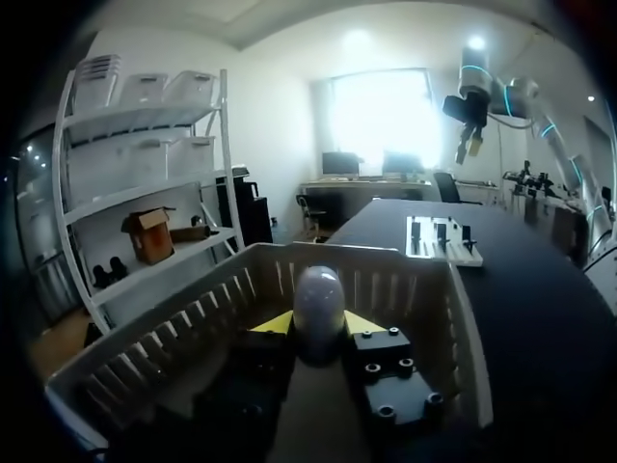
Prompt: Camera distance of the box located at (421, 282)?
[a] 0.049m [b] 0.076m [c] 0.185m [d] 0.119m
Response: c

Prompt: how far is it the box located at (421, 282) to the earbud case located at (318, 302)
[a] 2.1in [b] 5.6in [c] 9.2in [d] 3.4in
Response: b

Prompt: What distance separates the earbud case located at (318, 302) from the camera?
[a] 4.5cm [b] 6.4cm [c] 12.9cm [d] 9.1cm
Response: d

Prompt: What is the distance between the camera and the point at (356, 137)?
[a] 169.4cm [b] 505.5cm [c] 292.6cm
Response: c

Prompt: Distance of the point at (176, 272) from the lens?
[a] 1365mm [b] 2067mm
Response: a

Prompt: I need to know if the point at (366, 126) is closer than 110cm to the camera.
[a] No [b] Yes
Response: a

